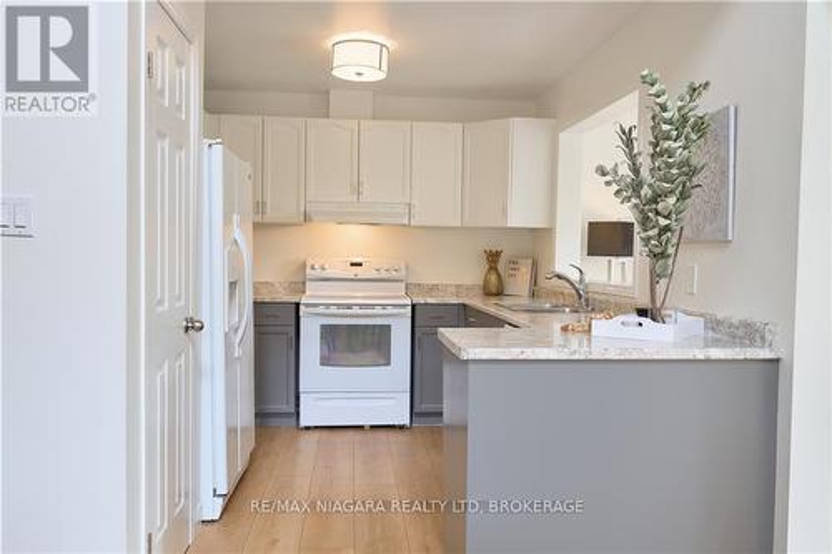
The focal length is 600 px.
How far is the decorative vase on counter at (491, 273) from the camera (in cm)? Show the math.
Edge pixels: (493, 249), (493, 296)
True size ~ 37.3 cm
Size in pixels = 296 - 249 = 47 px
Depth = focal length * true size / size in pixels = 600 * 37.3 / 47 = 476.2 cm
